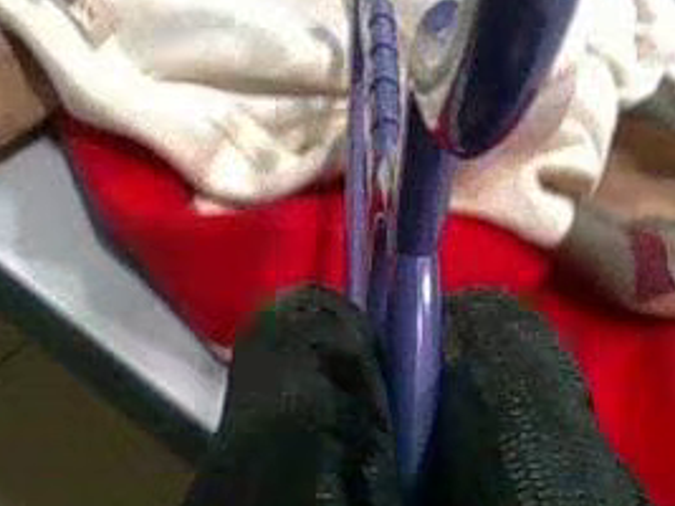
From the camera, how far is point column 302, row 363? Reply in plain English. -> About 7.5 cm from the camera.
From the camera, how far is point column 165, row 406? Reply in plain English. -> About 24.9 cm from the camera.
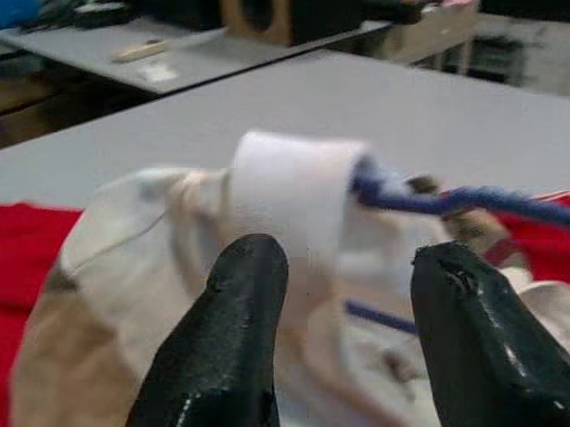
From the camera, how far is point column 301, row 22? Reply in plain English. -> About 94.2 cm from the camera.
From the camera, how far is point column 429, row 304? Reply in plain English. -> About 8.6 cm from the camera.
